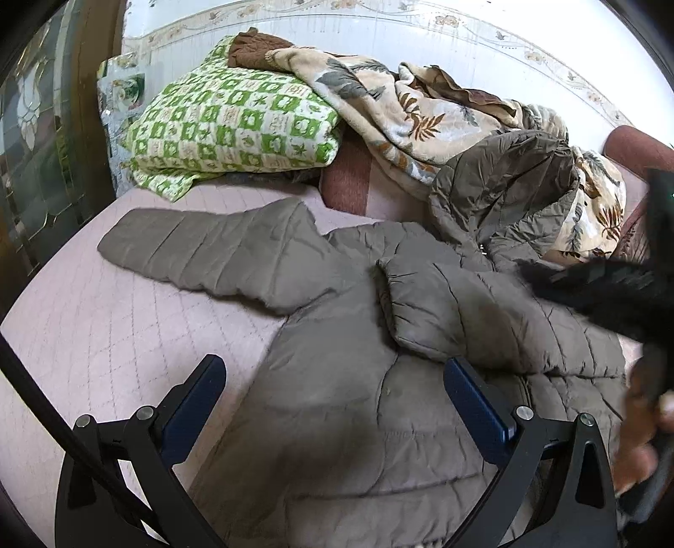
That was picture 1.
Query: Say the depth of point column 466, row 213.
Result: 14.9 inches
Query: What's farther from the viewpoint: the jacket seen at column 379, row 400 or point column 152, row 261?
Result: point column 152, row 261
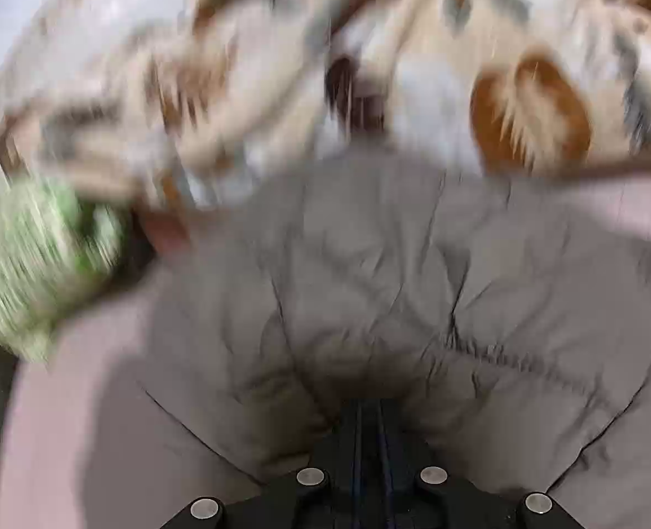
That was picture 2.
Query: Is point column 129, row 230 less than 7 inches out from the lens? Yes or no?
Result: no
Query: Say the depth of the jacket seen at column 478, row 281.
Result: 4.9 inches
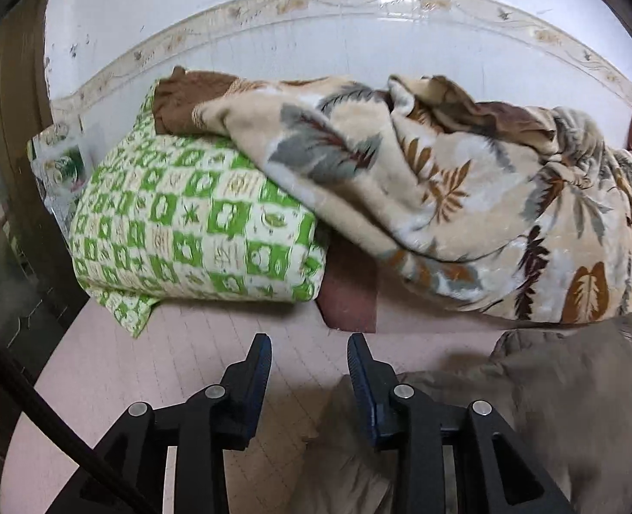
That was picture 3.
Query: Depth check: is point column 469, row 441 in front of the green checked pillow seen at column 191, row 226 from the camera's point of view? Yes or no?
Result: yes
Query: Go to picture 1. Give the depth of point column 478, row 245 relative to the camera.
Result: 16.1 inches
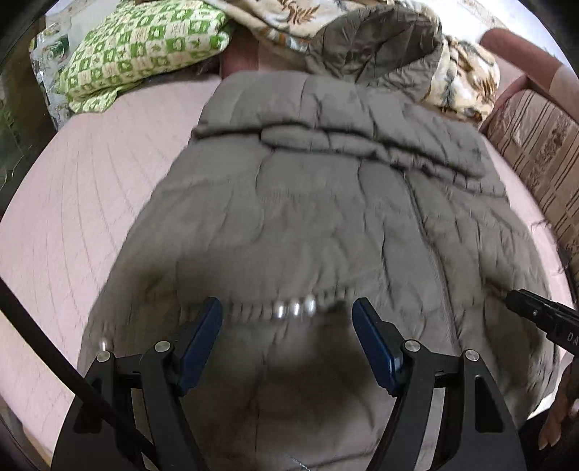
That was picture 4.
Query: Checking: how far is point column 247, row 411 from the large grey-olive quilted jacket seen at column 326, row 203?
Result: 6.4 inches
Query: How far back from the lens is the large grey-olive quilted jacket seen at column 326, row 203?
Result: 7.1 inches
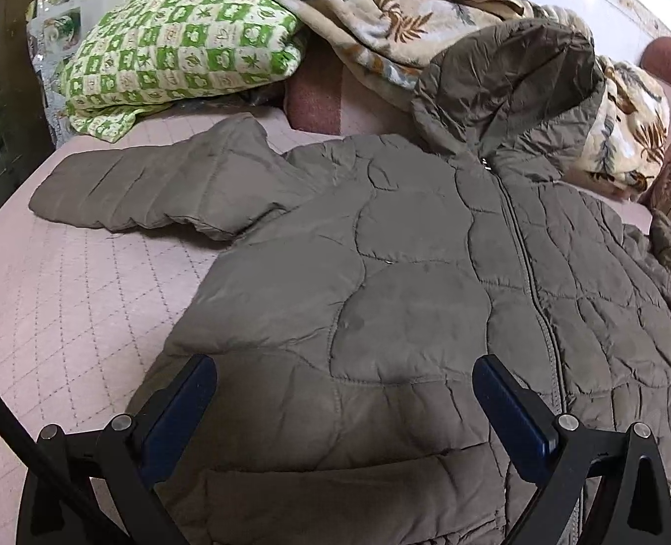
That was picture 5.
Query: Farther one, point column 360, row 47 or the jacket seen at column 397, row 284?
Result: point column 360, row 47
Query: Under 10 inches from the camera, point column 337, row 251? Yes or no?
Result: yes
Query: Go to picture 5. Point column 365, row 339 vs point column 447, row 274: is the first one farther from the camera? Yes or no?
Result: no
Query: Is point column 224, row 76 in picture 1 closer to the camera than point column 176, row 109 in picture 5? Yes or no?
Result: yes
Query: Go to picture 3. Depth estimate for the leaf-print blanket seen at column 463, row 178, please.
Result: 12.7 inches
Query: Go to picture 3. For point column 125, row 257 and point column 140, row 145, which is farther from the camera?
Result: point column 140, row 145
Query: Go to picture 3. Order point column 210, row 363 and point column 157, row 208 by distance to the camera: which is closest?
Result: point column 157, row 208
